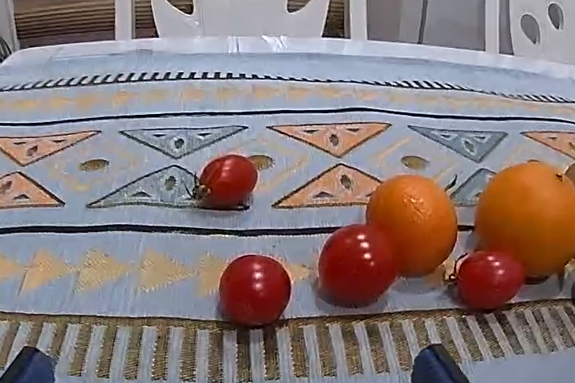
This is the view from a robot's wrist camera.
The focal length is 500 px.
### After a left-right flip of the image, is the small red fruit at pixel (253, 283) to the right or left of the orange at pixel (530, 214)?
right

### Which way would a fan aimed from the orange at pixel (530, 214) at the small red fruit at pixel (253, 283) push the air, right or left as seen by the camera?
left

